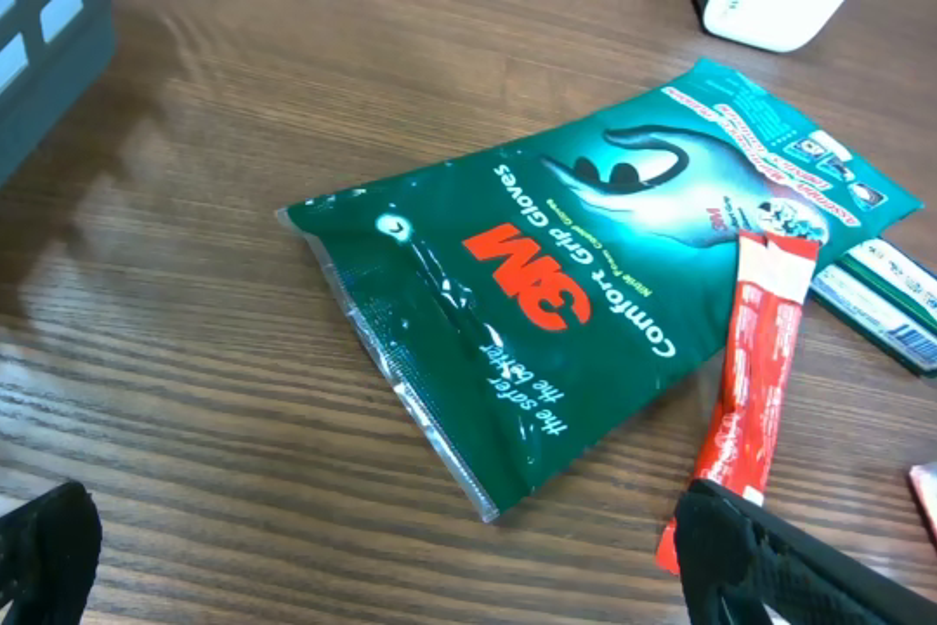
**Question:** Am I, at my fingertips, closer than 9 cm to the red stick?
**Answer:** no

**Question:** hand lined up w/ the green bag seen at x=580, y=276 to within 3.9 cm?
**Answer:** no

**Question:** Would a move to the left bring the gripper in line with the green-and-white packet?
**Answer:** no

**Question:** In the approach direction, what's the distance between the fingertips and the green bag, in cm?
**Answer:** about 14.3 cm

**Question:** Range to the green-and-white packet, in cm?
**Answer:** about 26.2 cm

